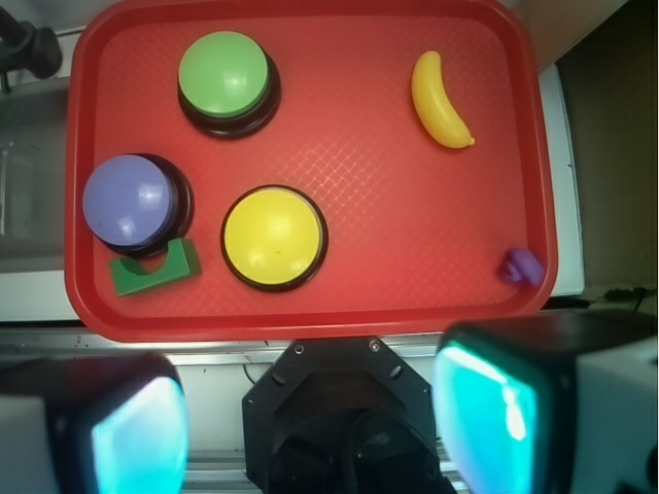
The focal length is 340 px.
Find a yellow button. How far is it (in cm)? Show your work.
Position in the image: (271, 238)
Opposite edges: (221, 238), (325, 238)
Apparent span = 325 - 221 = 104 px
Real span ≈ 7.7 cm
Distance = focal length · real span / apparent span = 340 · 7.7 / 104 = 25.2 cm
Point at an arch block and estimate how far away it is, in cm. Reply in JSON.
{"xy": [153, 270], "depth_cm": 27.5}
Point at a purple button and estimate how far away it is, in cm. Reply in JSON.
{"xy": [128, 202], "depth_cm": 24.7}
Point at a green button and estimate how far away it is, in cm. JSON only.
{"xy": [224, 75], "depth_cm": 25.2}
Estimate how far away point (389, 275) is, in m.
0.285
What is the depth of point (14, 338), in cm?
27.8
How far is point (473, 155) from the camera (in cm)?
29.3
